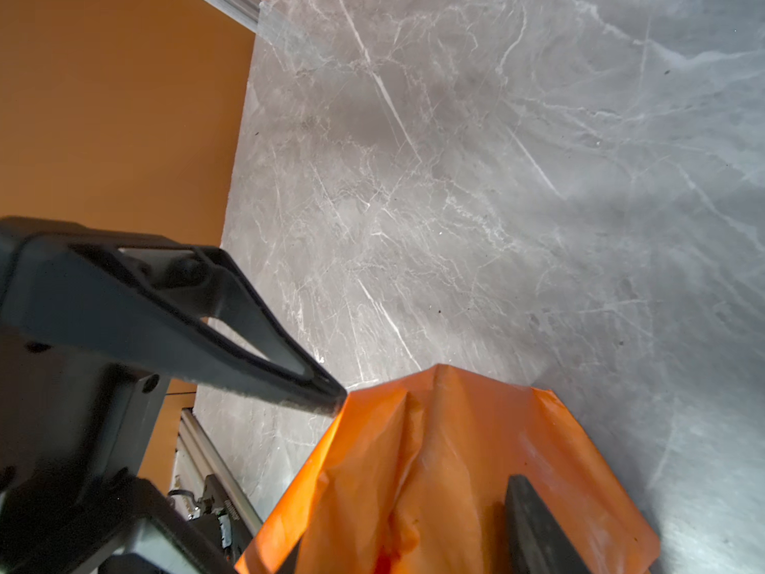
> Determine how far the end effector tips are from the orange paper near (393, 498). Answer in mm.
20 mm
